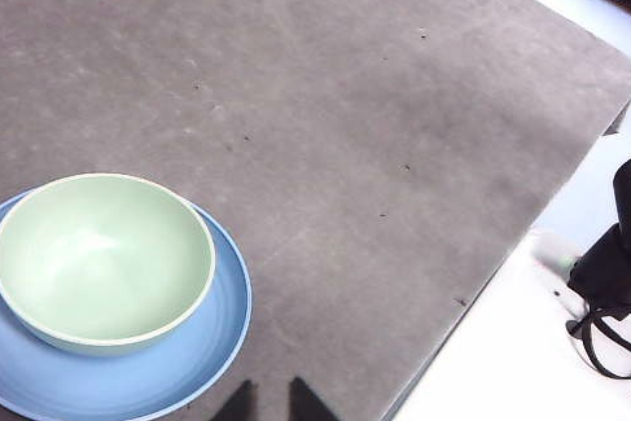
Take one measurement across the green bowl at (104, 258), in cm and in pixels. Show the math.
Physical span ≈ 13.7 cm
Edge pixels: (28, 326), (175, 195)
Span in pixels = √((175 − 28)² + (326 − 195)²) = 197 px
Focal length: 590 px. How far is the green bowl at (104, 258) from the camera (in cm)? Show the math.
Depth = focal length × physical span / span in pixels = 590 × 13.7 / 197 = 41.0 cm
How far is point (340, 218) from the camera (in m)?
0.523
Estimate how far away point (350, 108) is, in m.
0.629
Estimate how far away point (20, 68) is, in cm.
54.9
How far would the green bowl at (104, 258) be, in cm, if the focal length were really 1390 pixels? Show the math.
Depth = focal length × physical span / span in pixels = 1390 × 13.7 / 197 = 96.7 cm
